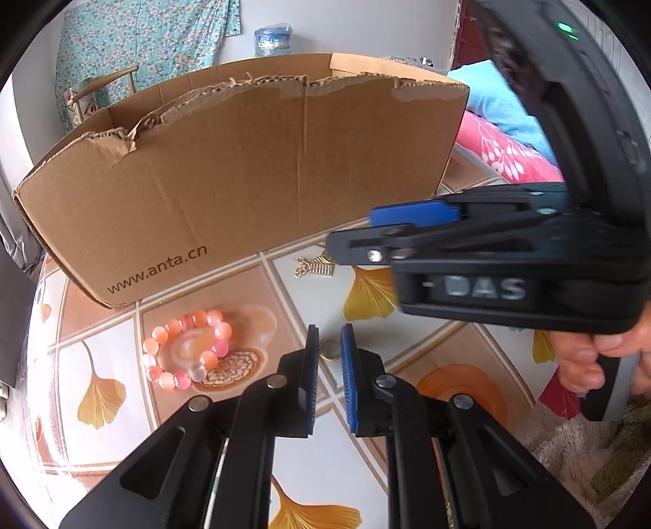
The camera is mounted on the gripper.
[request] Could you tell me how far apart the spot at [513, 376] and the spot at [193, 406] really are in cm?
[reply] approx. 16.5 centimeters
[request] Along the viewing direction, how far away is the spot at [289, 411] in cm?
[reply] approx. 6.8 centimeters
[request] From where this photo was taken, how far away is the spot at [519, 363] in cm?
[reply] approx. 11.7 centimeters
[request] what depth is the spot at [363, 357] at
Use cm.
[reply] approx. 9.3 centimeters
[request] Please tell me the depth of the spot at [377, 373] as seen from the camera. Use cm.
[reply] approx. 8.5 centimeters
